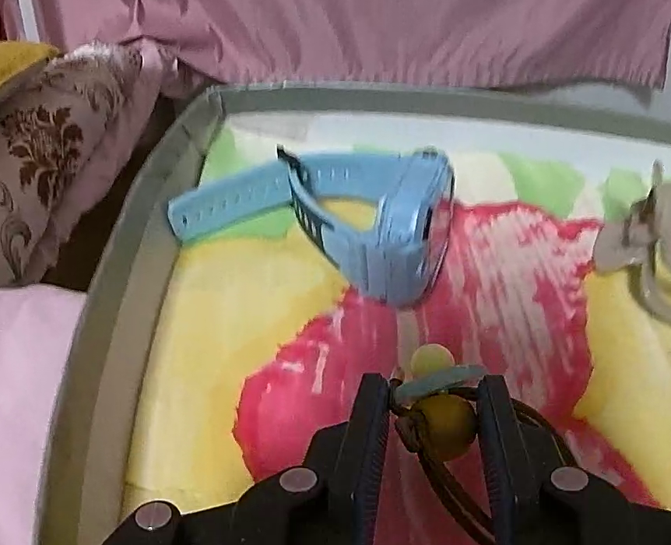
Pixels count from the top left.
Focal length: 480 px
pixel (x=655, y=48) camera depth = 89.0 centimeters
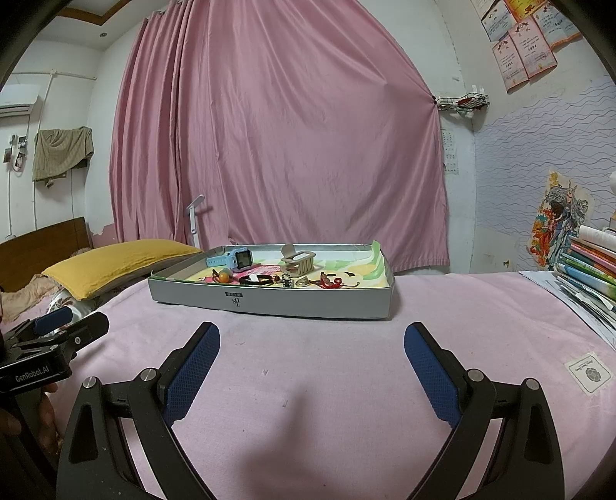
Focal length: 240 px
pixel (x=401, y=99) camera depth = 99.9 centimeters
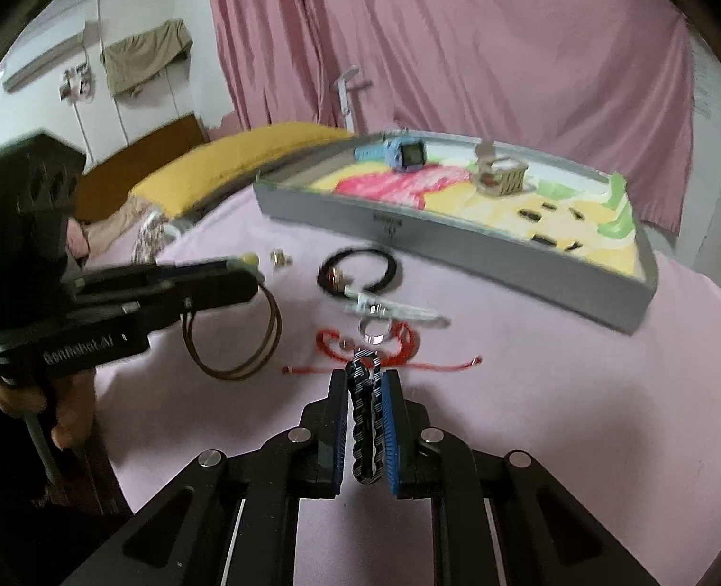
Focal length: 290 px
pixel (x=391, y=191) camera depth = 29.2 centimeters
